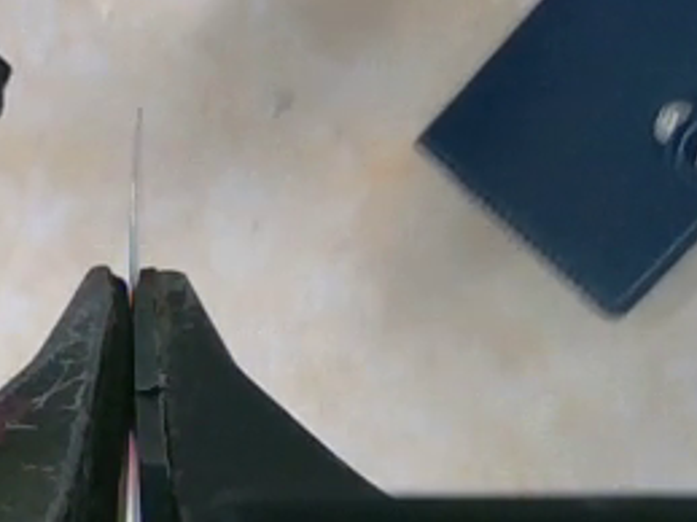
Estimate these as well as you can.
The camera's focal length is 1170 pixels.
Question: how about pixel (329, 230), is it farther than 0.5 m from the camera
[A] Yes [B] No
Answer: [B]

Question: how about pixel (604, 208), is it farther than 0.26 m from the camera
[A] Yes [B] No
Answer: [A]

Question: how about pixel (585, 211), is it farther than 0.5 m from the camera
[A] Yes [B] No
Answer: [B]

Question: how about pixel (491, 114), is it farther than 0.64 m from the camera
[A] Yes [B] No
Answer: [B]

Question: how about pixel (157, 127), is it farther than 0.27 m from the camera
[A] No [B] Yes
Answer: [B]

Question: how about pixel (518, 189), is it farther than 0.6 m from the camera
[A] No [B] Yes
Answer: [A]

